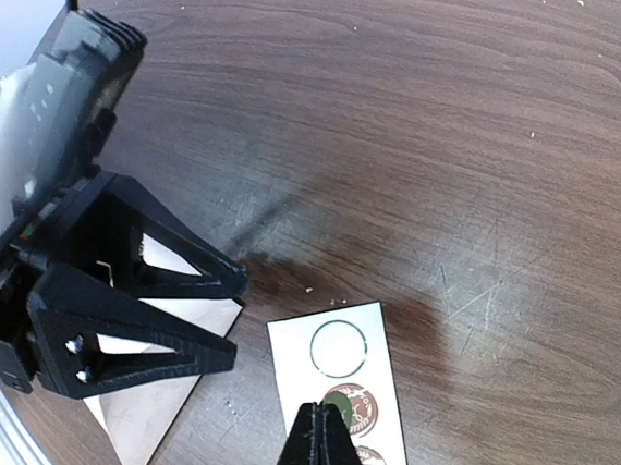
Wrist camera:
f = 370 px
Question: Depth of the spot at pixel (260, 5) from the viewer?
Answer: about 0.287 m

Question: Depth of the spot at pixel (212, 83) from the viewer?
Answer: about 0.279 m

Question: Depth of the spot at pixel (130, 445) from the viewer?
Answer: about 0.205 m

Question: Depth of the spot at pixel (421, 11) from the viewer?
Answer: about 0.232 m

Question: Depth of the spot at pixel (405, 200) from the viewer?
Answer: about 0.205 m

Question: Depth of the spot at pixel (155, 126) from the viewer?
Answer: about 0.290 m

